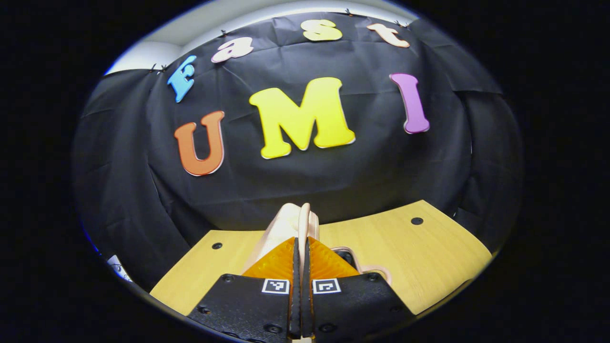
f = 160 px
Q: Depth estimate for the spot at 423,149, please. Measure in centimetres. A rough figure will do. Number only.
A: 50
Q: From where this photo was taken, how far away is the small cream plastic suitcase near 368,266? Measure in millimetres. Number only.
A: 301
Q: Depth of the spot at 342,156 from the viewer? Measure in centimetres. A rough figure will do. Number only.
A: 52
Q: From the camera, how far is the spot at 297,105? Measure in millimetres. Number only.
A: 485
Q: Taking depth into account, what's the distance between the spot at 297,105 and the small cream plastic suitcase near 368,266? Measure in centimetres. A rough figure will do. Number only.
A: 61
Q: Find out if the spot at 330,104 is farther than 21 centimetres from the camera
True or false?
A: true
